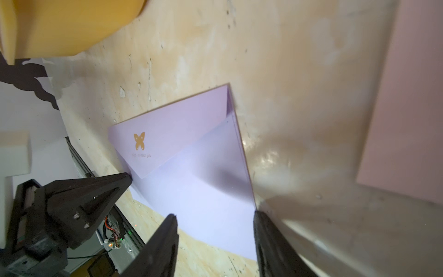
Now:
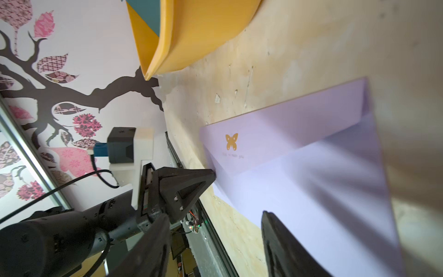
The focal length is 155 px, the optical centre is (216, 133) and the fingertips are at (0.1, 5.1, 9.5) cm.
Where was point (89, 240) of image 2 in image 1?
out of view
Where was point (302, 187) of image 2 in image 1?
[201, 178]
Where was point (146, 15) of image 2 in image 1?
out of view
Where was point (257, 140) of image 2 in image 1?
[162, 137]
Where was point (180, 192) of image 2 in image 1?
[84, 206]
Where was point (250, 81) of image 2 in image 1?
[151, 73]
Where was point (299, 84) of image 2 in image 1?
[188, 80]
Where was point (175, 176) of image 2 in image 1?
[74, 189]
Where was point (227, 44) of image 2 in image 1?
[123, 31]
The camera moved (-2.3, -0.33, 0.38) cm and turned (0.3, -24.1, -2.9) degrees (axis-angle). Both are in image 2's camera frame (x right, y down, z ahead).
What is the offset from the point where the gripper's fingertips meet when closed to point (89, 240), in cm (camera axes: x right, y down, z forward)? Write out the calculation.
Match in image 1: out of view, so can't triangulate
Estimated depth ≈ 18.0 cm
Right of the camera ≈ -14.7 cm
Down from the camera ≈ 11.7 cm
Offset = (right, down, depth) − fingertips = (-14.7, 11.7, 18.0) − (0.1, 5.1, 9.5) = (-14.8, 6.6, 8.5) cm
If I closed now, would that point be between the fingertips? no
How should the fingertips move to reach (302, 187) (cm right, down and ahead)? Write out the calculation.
Match in image 1: (201, 178)
Lens distortion: small
Corrected for the turn = (201, 178) rotated by (-0.3, 24.1, 2.9) degrees = (266, 182)
Shift in x = 266 − 302 = -36 px
Pixels from centre = 266 − 216 = 50 px
Depth = (focal length × move right − pixels from centre × move ahead) / shift = (155 × (-2.3) − 50 × 0.38) / (-36) = (-356.5 − 19) / (-36) = -375.5 / (-36) = 10.4 cm
Right of the camera ≈ 5.8 cm
Down from the camera ≈ 3.4 cm
Offset = (right, down, depth) − fingertips = (5.8, 3.4, 10.4) − (0.1, 5.1, 9.5) = (5.7, -1.7, 0.9) cm
If I closed now, would that point be between the fingertips? no
